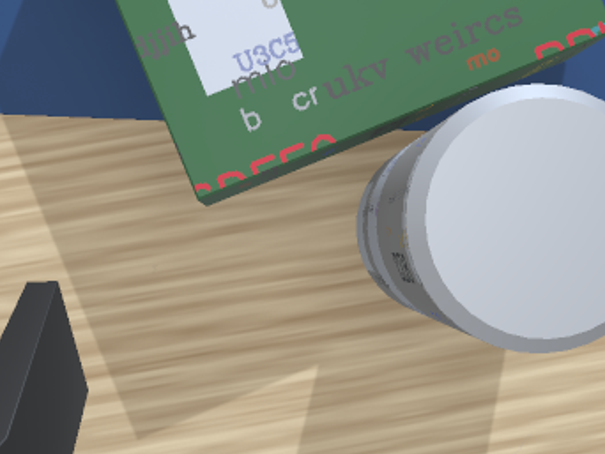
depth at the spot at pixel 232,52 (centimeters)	27.9
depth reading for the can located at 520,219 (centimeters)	20.6
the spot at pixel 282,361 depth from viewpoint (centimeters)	32.5
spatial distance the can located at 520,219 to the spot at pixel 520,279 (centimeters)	1.4
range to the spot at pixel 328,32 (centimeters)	28.1
